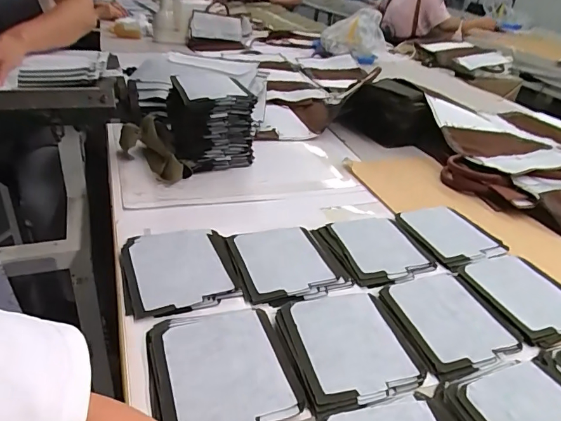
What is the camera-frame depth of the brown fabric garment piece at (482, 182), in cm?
83.8
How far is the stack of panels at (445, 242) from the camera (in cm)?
69.7
